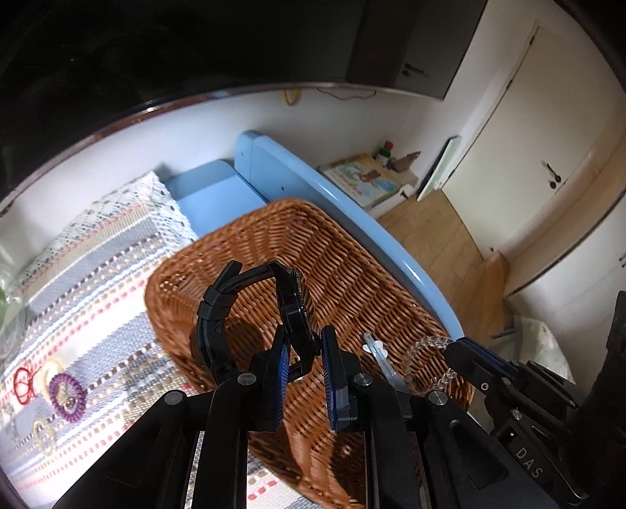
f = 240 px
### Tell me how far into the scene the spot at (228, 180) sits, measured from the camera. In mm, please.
345 millimeters.

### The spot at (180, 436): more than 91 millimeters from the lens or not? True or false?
False.

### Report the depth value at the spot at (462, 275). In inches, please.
57.6 inches.

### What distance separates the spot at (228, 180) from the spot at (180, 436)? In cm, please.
35.3 centimeters.

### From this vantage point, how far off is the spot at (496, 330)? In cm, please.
128.1 centimeters.

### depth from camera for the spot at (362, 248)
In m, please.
0.244 meters.

